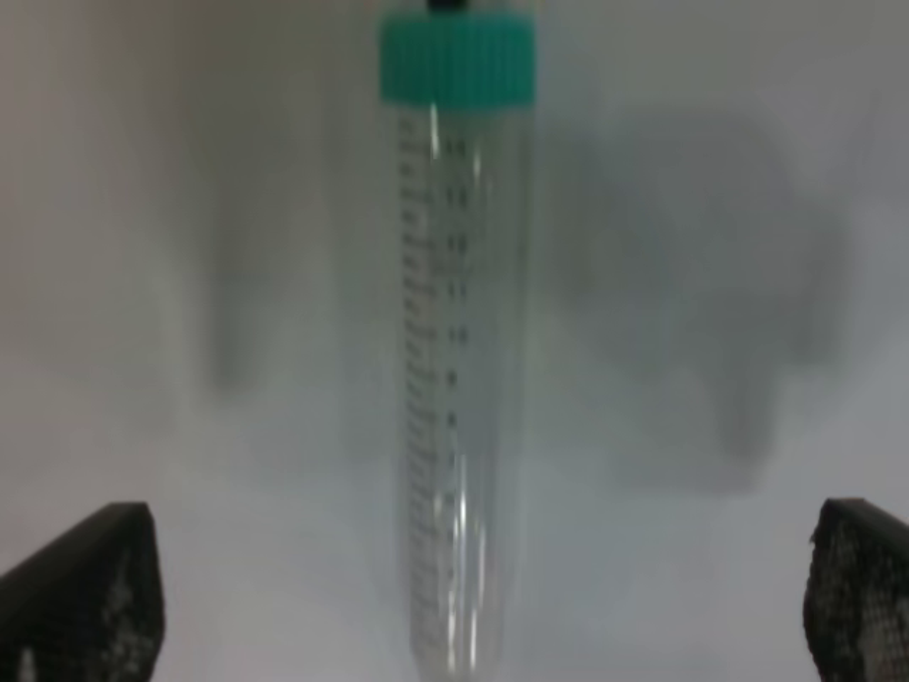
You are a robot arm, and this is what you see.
**Question:** Please find the distance between the test tube at (458,357) and the gripper's fingertips.
**Answer:** 3.3 cm

